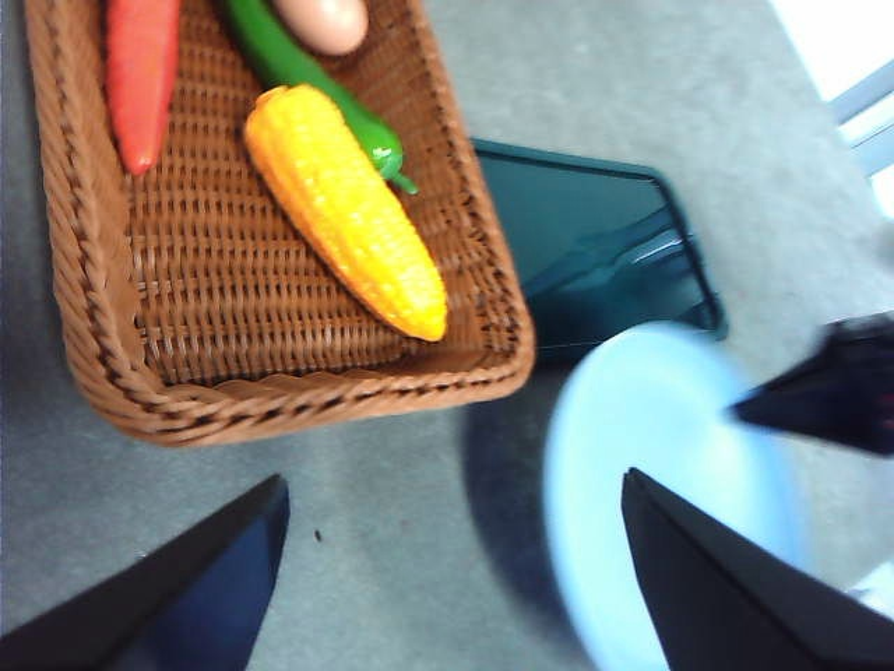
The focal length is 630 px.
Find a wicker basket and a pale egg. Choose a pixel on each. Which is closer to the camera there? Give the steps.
Wicker basket: at (84, 280), depth ≈ 20.9 cm
Pale egg: at (323, 21), depth ≈ 35.2 cm
Depths: 20.9 < 35.2
Closer to the camera: wicker basket
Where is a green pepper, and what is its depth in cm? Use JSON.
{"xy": [301, 71], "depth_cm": 33.4}
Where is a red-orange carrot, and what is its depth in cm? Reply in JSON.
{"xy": [141, 71], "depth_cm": 27.7}
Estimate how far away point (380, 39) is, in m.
0.381
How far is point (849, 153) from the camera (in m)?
0.917
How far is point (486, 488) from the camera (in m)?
0.343
